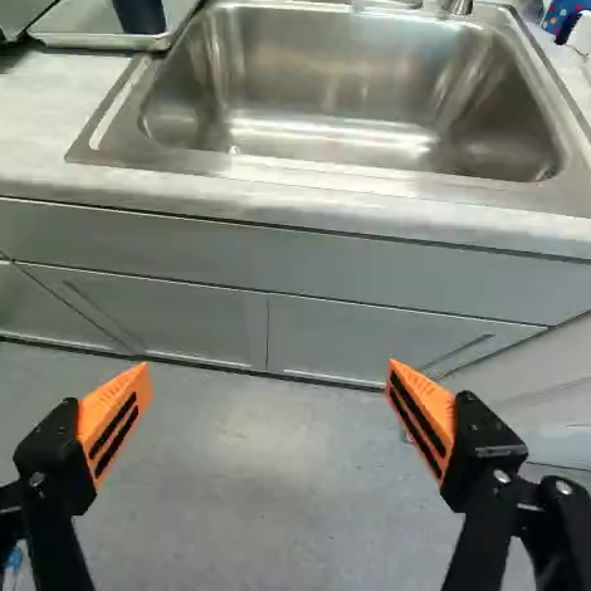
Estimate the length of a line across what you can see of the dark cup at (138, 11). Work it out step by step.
True size ≈ 6.9 cm
Opposite edges: (115, 11), (162, 11)
Size in pixels = 162 - 115 = 47 px
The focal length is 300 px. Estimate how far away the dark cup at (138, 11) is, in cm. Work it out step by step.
Distance from the camera = focal length · true size / size in pixels = 300 · 6.9 / 47 = 44.0 cm
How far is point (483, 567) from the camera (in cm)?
7.8
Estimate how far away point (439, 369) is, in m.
0.716
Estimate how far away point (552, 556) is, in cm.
9.1
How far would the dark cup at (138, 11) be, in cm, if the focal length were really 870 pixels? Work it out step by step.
Distance from the camera = focal length · true size / size in pixels = 870 · 6.9 / 47 = 127.7 cm
